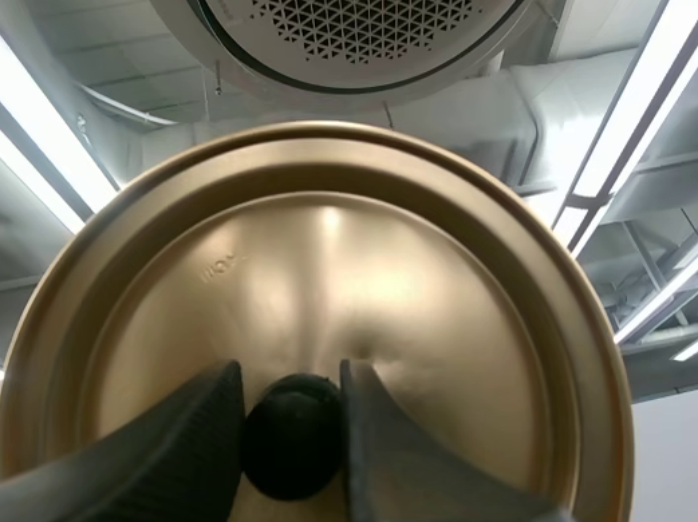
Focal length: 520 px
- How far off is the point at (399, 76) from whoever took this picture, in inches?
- 52.4 in
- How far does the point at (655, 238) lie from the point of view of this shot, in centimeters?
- 376.8 cm
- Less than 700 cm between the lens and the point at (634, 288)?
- yes
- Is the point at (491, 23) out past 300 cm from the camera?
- no
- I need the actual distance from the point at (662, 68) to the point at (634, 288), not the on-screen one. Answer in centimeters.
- 302.4 cm
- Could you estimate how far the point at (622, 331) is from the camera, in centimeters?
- 411.7 cm
